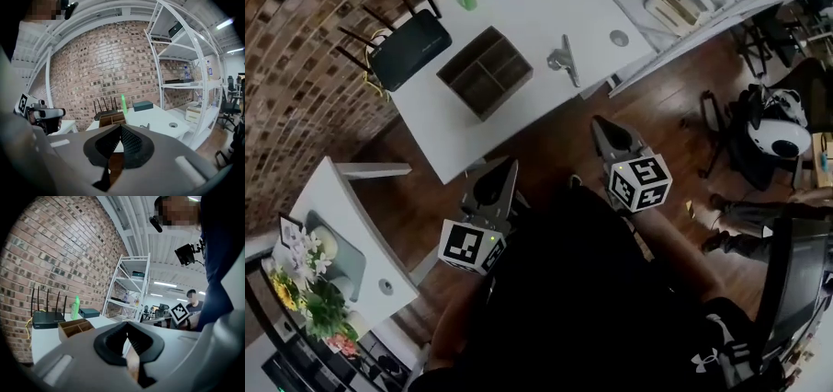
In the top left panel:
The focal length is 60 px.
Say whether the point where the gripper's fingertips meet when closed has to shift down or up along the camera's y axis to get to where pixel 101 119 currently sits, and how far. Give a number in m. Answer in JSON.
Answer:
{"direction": "down", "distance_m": 0.126}

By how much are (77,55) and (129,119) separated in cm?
127.8

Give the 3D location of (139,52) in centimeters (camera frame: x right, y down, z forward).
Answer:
(25.4, -62.5, 70.6)

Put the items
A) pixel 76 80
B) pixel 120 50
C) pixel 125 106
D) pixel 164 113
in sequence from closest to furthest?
pixel 164 113 < pixel 125 106 < pixel 120 50 < pixel 76 80

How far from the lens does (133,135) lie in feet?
0.215

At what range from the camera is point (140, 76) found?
0.755 meters

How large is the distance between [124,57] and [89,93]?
2.448ft

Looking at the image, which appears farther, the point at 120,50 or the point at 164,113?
the point at 120,50

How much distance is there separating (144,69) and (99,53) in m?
0.709

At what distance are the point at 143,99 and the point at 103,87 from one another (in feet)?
1.959

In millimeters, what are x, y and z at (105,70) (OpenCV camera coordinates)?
(-228, -357, 768)

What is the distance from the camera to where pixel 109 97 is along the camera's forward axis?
81.8 centimetres

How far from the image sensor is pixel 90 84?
0.802m

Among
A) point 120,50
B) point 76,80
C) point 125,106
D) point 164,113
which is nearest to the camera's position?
point 164,113

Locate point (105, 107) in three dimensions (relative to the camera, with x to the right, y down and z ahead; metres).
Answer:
(-0.236, 0.179, 0.840)

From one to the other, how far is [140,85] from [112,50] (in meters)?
0.644

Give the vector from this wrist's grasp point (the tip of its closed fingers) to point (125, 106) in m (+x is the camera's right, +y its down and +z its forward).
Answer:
(0.045, 0.070, 0.543)

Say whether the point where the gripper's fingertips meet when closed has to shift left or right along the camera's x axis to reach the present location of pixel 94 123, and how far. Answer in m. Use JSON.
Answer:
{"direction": "left", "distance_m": 0.276}

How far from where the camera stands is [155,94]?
30.62 inches

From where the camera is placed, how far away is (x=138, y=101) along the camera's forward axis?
0.806m

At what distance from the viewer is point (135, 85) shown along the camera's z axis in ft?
2.552

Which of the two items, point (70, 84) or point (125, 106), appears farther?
point (70, 84)

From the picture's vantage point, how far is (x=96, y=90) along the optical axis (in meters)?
0.811

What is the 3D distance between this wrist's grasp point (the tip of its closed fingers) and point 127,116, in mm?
535

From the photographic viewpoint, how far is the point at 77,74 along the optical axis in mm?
787

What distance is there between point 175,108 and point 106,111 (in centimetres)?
106.3

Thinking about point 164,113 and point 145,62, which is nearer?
point 164,113
